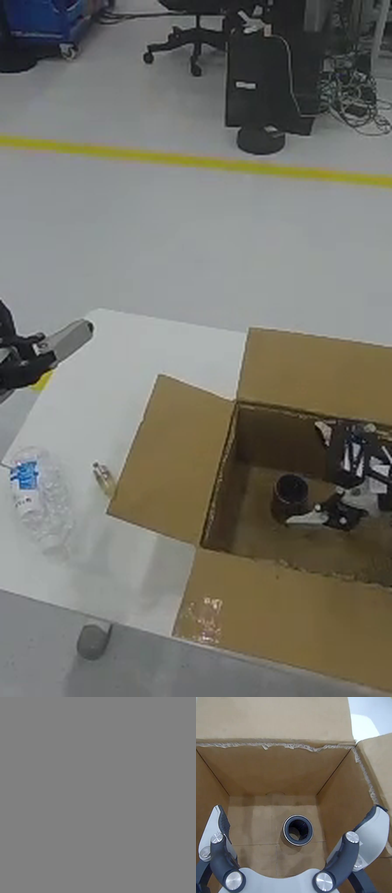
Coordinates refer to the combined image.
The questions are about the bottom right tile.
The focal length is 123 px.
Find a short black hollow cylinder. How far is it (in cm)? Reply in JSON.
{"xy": [297, 829], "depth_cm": 25.4}
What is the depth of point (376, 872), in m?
0.132
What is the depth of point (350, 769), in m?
0.189
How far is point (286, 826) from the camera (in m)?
0.210
